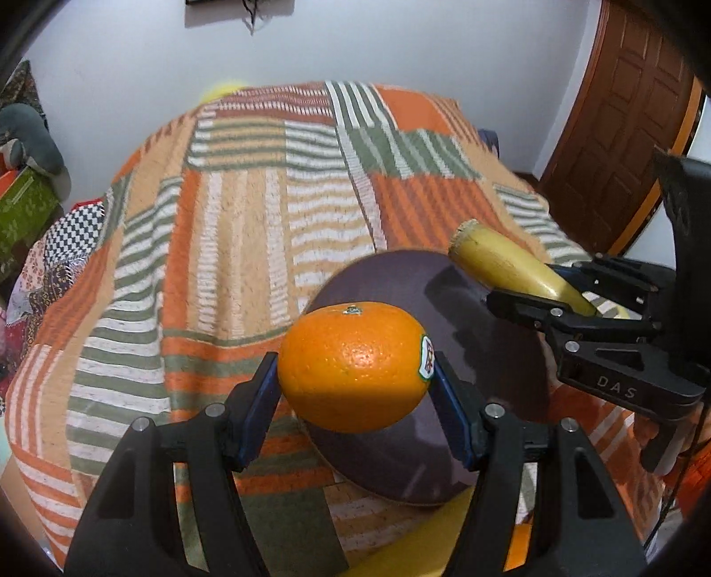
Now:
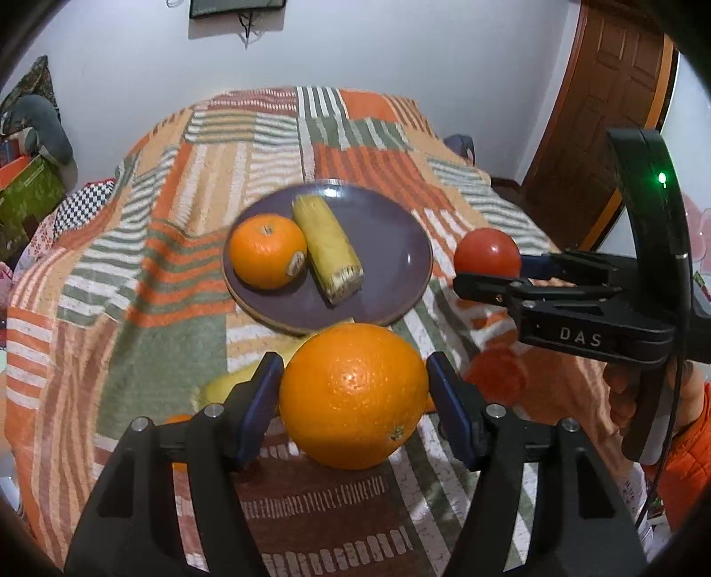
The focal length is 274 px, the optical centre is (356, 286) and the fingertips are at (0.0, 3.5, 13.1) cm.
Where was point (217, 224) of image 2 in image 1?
[260, 320]
